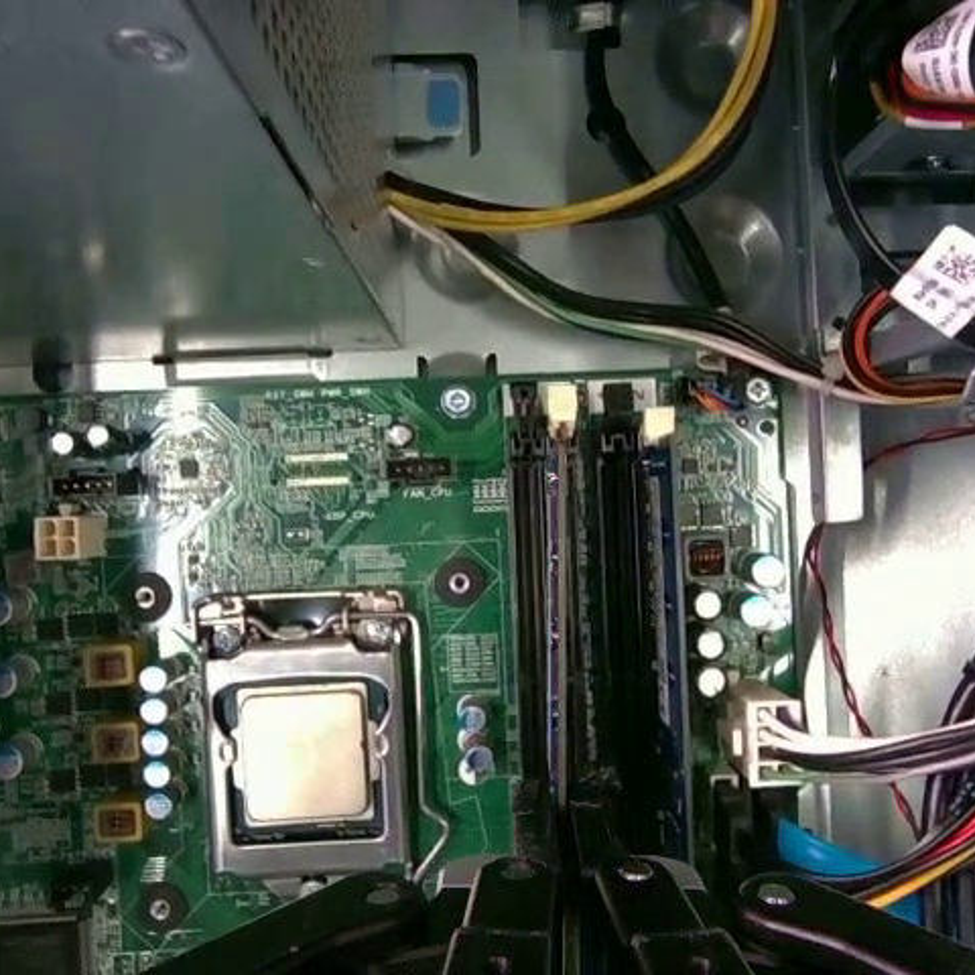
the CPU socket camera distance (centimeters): 19
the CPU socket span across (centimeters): 5
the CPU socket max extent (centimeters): 7
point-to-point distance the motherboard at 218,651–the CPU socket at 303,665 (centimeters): 2
